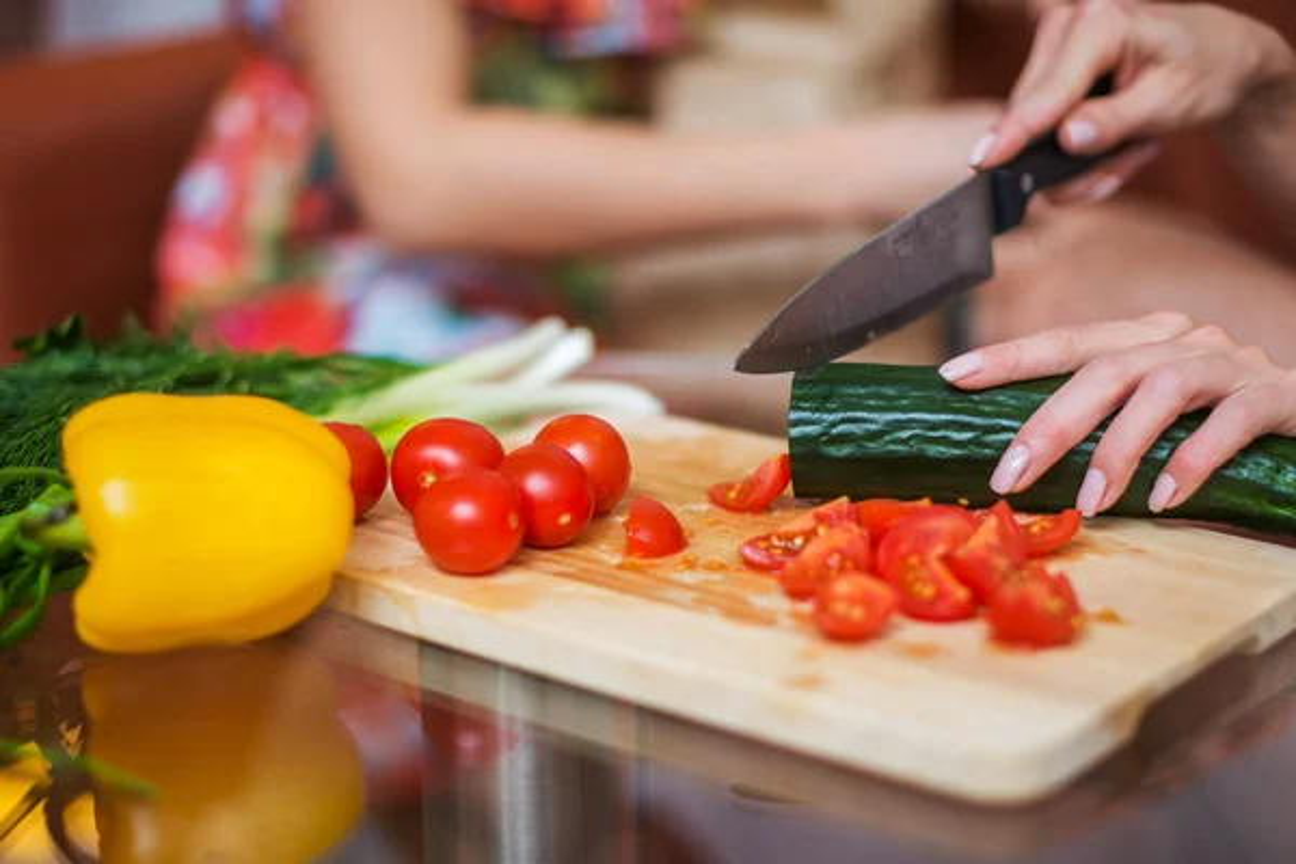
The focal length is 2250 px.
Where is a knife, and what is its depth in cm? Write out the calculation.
Location: (912, 262)
Opposite edges: (739, 370), (1111, 89)
Span in the image = √((1111 − 739)² + (370 − 89)²) = 466 px
Real span ≈ 17.8 cm
Depth = focal length × real span ÷ span in the image = 2250 × 17.8 ÷ 466 = 85.9 cm
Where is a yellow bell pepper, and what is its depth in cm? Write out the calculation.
Location: (204, 519)
Opposite edges: (87, 538), (351, 493)
Span in the image = √((351 − 87)² + (538 − 493)²) = 268 px
Real span ≈ 8.6 cm
Depth = focal length × real span ÷ span in the image = 2250 × 8.6 ÷ 268 = 72.2 cm
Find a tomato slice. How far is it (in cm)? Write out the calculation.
Location: (793, 536)
Opposite edges: (744, 562), (849, 504)
Span in the image = √((849 − 744)² + (562 − 504)²) = 120 px
Real span ≈ 4.2 cm
Depth = focal length × real span ÷ span in the image = 2250 × 4.2 ÷ 120 = 78.8 cm
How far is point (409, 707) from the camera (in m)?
0.72
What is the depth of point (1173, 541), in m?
0.80
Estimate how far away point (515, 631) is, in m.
0.74
